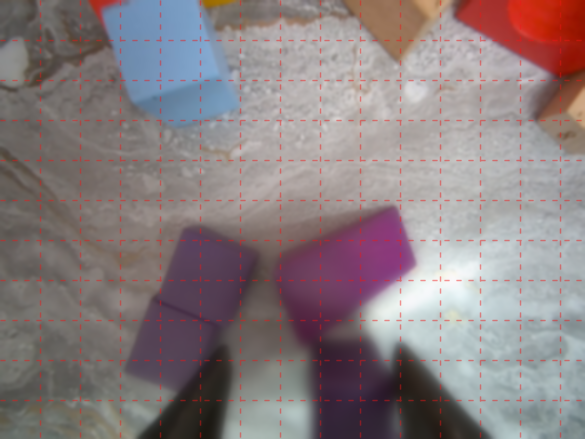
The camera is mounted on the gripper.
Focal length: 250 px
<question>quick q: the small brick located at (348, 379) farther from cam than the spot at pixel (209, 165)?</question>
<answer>Nope.</answer>
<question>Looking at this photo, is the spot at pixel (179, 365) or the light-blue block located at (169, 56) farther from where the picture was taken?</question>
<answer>The spot at pixel (179, 365).</answer>
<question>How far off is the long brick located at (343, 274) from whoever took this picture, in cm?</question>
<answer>9.7 centimeters.</answer>
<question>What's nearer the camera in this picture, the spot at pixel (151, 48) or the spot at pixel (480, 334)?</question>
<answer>The spot at pixel (151, 48).</answer>
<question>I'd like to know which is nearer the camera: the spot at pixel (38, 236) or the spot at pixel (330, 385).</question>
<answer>The spot at pixel (330, 385).</answer>
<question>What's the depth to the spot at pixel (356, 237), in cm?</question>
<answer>10.1 centimeters.</answer>
